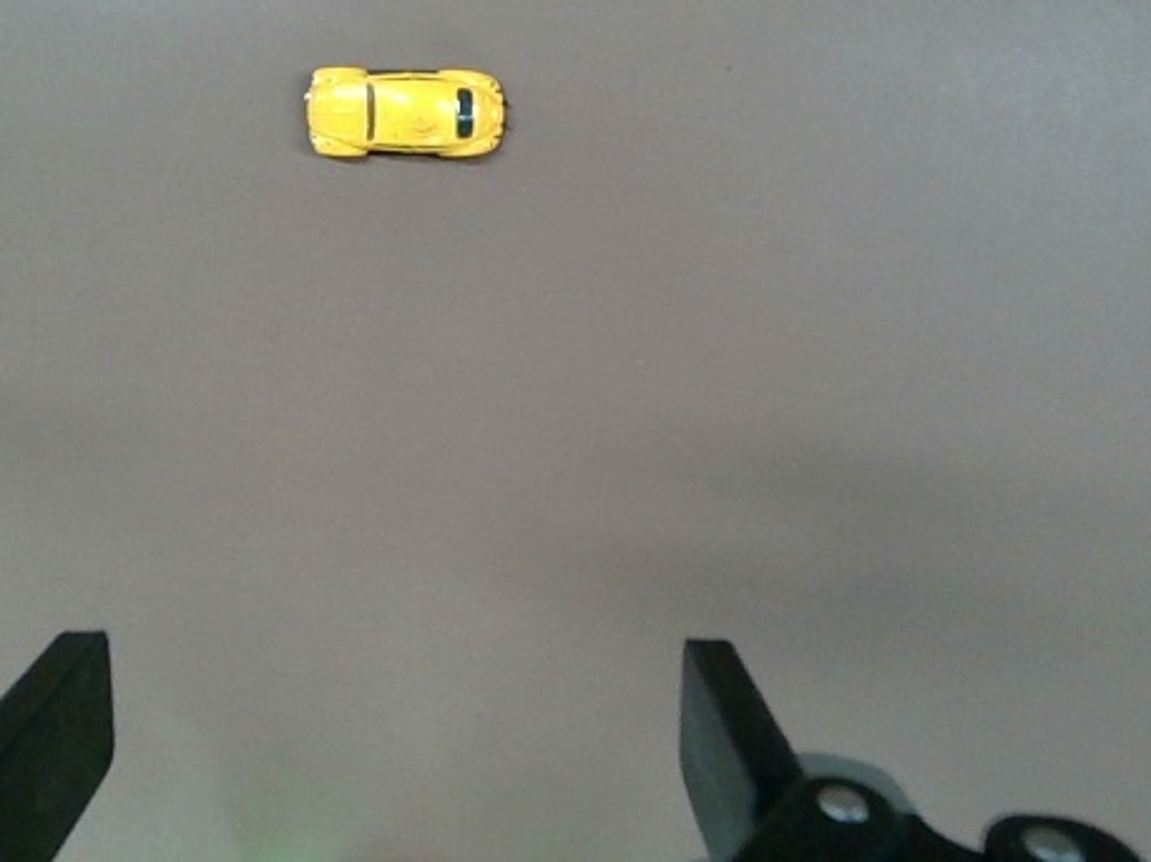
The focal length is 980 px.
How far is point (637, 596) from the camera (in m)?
0.591
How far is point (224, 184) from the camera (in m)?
0.558
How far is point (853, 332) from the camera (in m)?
0.556
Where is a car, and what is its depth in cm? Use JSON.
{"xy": [448, 111], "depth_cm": 51.3}
